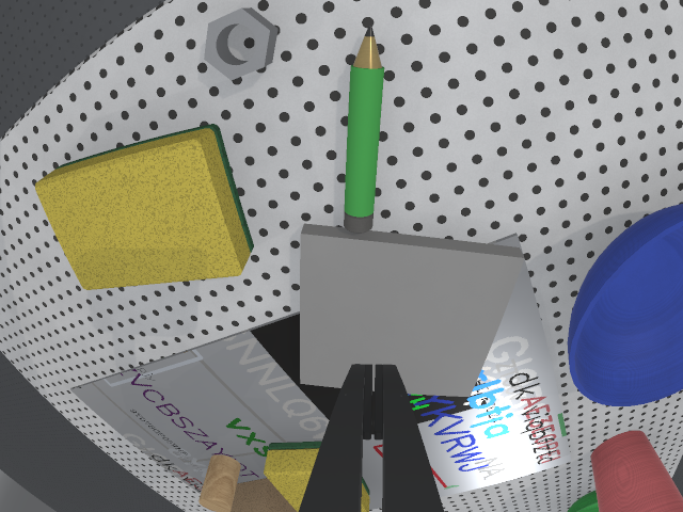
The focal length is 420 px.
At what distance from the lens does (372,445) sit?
30.5 centimetres

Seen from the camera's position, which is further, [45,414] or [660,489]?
[45,414]

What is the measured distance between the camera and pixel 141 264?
195 mm

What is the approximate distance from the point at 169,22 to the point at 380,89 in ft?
0.321

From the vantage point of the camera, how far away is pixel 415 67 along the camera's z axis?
0.522ft

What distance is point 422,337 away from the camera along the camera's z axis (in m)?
0.224

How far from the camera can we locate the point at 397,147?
179 mm

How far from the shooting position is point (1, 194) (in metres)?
0.210

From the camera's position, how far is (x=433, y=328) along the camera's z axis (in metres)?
0.219

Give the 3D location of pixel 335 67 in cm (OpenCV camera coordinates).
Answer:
(-0.3, -7.7, 16.2)

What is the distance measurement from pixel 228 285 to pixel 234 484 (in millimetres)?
206

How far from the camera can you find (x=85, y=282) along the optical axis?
8.13 inches

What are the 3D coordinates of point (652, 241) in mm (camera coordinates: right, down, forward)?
(126, -6, 140)

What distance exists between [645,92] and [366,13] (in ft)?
0.430

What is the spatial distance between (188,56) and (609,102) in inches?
7.43
